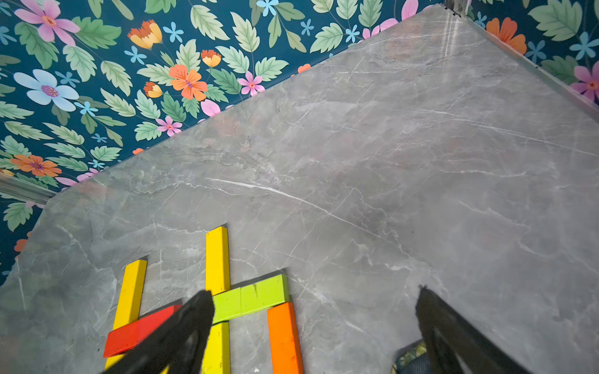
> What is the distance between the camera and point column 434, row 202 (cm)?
25.3 cm
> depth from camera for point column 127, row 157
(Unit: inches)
22.1 in
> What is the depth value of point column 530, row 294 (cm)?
19.0 cm
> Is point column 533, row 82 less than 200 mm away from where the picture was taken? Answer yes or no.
no
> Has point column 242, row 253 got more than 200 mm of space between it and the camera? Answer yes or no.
yes
